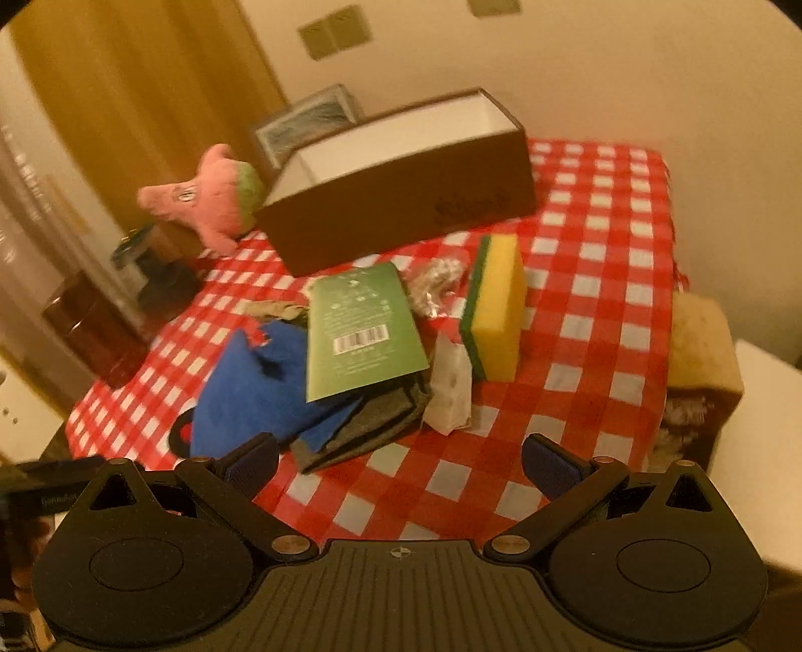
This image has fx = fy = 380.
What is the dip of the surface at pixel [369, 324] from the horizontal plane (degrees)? 9°
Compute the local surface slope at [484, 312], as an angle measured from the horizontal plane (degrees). 1°
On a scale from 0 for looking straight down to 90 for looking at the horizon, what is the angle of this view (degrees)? 46°
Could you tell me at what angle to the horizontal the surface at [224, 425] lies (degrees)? 35°
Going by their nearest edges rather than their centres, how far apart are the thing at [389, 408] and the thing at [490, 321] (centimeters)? 4 centimeters
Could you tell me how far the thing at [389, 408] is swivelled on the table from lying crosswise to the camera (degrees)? 21°
